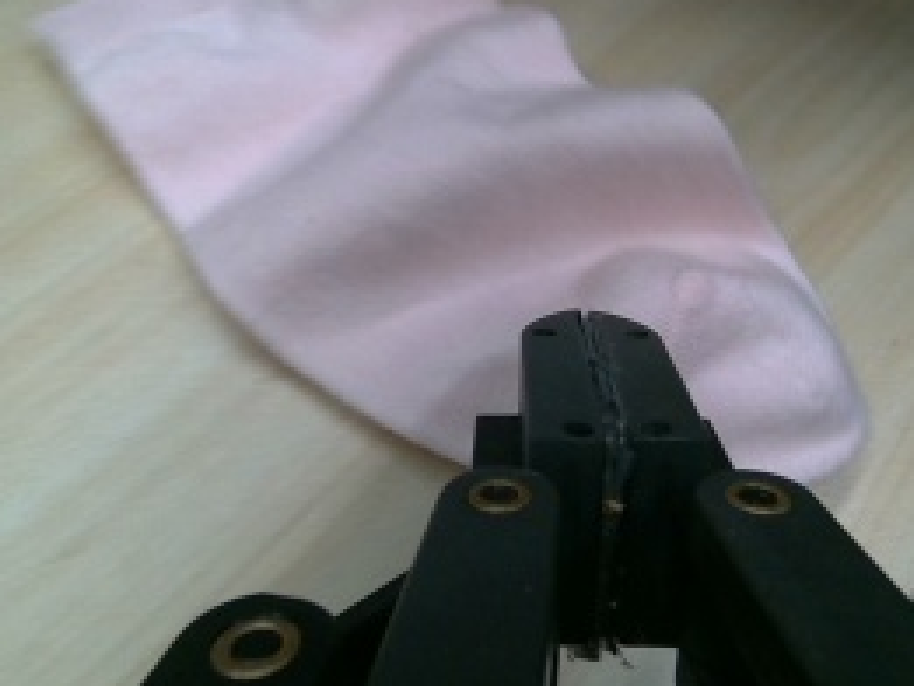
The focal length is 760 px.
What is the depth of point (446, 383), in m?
0.11
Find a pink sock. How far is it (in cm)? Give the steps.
Position in the image: (418, 194)
Endpoints: (319, 382), (583, 82)
Size in the image = √((583 - 319)² + (382 - 82)²) = 400 px
Actual size ≈ 7.4 cm
Distance = focal length · actual size / size in the image = 760 · 7.4 / 400 = 14.1 cm
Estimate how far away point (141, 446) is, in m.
0.12
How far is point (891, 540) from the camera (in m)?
0.12
